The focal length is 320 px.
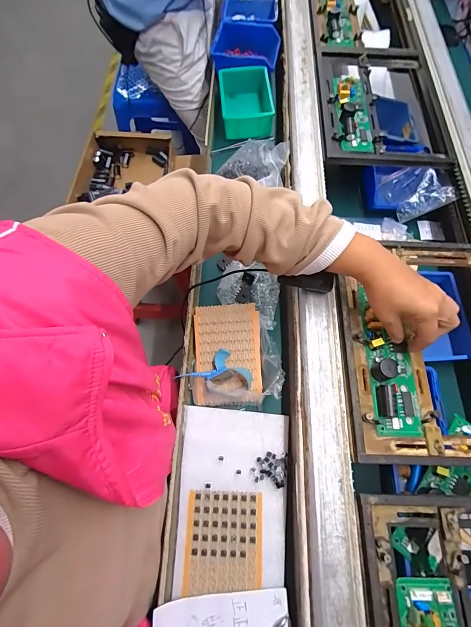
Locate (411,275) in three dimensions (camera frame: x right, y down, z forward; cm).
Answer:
(18.6, -4.1, 33.8)

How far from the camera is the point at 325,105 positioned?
602mm

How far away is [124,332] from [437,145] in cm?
65.0

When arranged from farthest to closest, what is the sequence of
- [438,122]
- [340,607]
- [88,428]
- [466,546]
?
[438,122], [466,546], [340,607], [88,428]

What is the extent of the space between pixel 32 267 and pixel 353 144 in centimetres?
56.5

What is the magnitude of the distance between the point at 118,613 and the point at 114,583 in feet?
0.085

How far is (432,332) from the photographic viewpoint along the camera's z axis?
0.356 m

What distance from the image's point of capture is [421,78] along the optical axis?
0.664m

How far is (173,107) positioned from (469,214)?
3.095 ft

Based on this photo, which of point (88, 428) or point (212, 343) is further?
point (212, 343)

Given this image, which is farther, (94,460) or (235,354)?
(235,354)

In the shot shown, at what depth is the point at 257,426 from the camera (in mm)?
414

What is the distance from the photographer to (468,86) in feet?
2.902

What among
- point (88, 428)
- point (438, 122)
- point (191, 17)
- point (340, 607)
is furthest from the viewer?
point (191, 17)

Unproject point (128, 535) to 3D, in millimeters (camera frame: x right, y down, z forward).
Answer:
(-96, 200, 287)

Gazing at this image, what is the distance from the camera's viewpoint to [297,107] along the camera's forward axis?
569 millimetres

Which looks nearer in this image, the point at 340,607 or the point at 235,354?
the point at 340,607

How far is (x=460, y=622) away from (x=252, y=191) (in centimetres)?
47.5

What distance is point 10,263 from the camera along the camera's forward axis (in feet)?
0.633

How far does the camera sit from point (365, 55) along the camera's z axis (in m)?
0.657

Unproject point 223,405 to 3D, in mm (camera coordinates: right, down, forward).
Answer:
(-16, 125, 432)

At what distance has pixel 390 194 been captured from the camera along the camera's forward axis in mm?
648

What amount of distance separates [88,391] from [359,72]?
0.797 m
